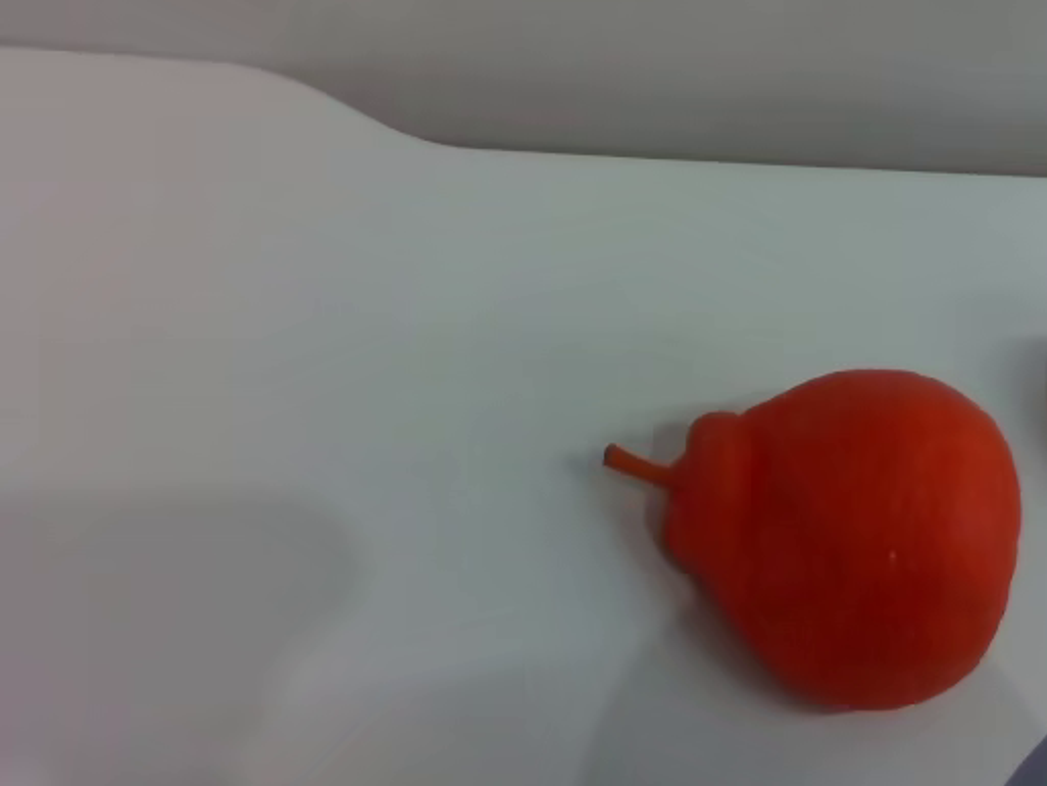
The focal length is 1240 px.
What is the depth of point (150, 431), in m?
0.274
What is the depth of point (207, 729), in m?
0.249
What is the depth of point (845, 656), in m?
0.287
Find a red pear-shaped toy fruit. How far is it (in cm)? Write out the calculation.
Location: (845, 513)
Opposite edges: (785, 392), (890, 706)
Apparent size = sqrt((890 - 785)^2 + (706 - 392)^2) = 331 px
Actual size: about 8.0 cm
Distance = focal length * actual size / apparent size = 1240 * 8.0 / 331 = 30.0 cm
